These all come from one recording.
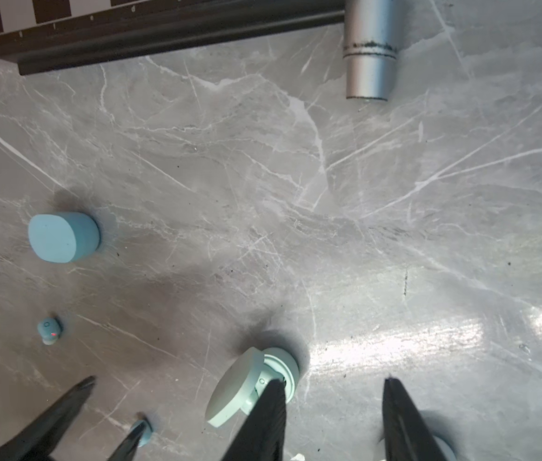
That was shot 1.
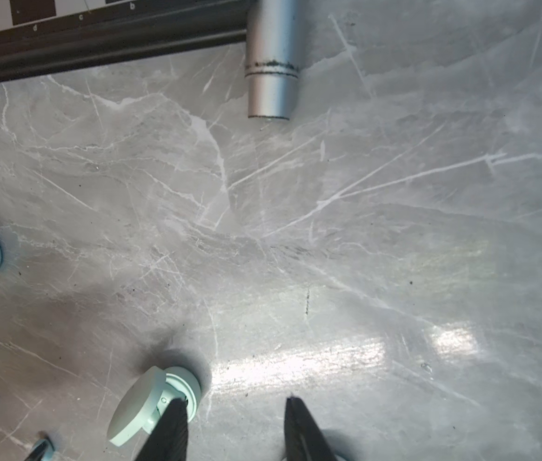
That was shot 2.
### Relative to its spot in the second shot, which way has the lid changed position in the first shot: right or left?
right

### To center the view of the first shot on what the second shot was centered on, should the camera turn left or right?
right

